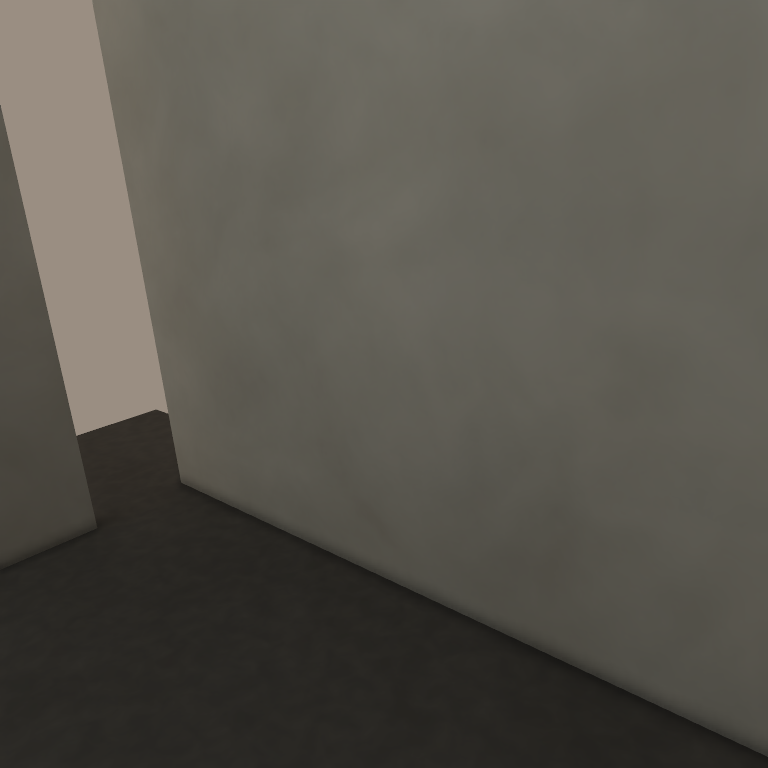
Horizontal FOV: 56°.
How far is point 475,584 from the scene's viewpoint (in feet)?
4.575

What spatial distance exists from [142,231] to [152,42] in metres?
0.471

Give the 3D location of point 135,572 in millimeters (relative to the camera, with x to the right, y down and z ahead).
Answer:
(-582, 441, 1697)

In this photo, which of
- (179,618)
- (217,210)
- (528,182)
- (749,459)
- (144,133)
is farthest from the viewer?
(144,133)

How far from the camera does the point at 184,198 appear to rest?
172.4 centimetres

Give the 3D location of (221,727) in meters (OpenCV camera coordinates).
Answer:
(-0.271, 0.572, 1.207)

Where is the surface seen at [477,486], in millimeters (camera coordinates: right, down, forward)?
(170, 186, 1318)

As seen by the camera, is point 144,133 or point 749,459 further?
point 144,133

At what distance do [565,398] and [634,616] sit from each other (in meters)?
0.368

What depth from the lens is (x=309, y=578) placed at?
1612 mm

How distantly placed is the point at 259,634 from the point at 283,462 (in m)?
0.435

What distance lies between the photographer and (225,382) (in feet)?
5.995

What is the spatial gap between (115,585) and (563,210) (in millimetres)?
1275

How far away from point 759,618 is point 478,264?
66.1 cm

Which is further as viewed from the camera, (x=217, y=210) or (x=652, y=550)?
(x=217, y=210)

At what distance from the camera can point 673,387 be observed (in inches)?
39.57

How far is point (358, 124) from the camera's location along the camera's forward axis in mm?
1275

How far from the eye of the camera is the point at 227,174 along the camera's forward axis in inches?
62.23

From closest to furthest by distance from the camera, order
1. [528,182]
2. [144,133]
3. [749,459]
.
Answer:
[749,459], [528,182], [144,133]

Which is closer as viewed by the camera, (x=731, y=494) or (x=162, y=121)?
(x=731, y=494)

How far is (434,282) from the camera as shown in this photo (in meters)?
1.255

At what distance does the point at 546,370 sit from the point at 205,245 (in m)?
0.941

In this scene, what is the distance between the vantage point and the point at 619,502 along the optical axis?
3.668 ft
